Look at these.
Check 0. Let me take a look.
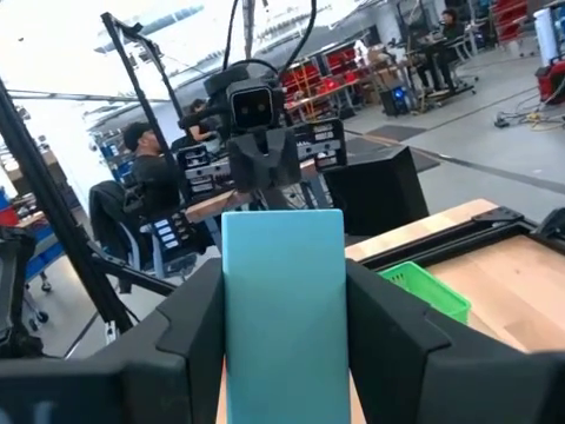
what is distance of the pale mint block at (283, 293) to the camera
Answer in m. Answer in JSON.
{"answer_m": 0.09}
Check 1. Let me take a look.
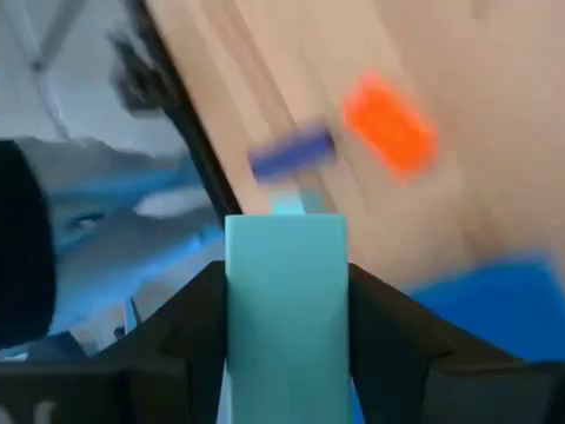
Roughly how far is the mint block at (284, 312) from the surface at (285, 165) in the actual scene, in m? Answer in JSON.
{"answer_m": 0.23}
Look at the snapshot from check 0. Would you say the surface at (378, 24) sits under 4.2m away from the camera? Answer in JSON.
{"answer": false}
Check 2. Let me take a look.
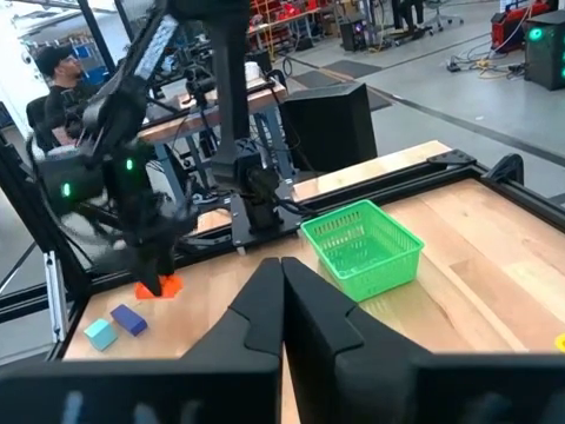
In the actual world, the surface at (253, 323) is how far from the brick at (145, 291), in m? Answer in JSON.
{"answer_m": 0.55}
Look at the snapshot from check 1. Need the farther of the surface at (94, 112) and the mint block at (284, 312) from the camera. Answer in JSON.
{"answer": "surface at (94, 112)"}
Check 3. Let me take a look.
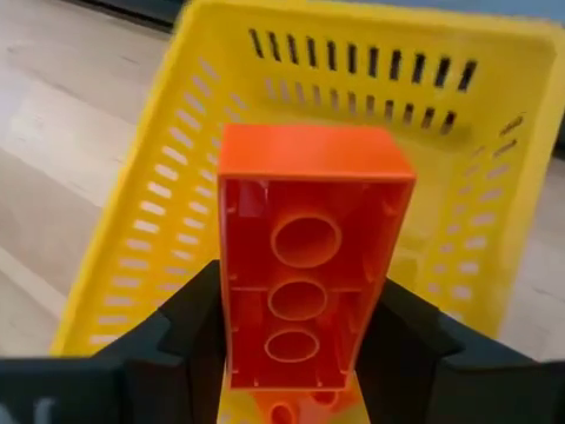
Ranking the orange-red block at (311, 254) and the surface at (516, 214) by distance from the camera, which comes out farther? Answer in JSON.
{"answer": "surface at (516, 214)"}
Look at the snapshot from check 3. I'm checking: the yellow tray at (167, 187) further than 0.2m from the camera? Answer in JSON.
{"answer": false}
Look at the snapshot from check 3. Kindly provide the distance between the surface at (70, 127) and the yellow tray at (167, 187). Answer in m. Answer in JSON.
{"answer_m": 0.10}
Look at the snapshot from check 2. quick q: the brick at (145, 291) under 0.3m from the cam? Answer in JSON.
{"answer": false}
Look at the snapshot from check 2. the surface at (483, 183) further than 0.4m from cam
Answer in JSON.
{"answer": true}
